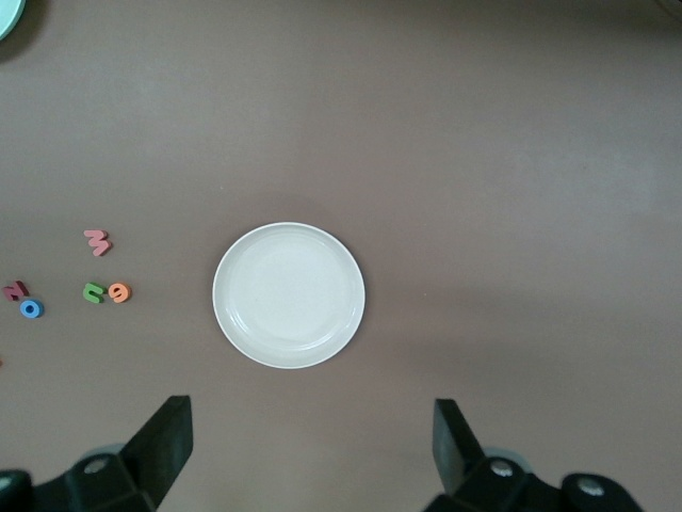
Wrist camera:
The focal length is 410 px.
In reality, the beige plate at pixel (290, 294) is 20 cm wide.
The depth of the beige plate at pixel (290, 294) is 56 cm.
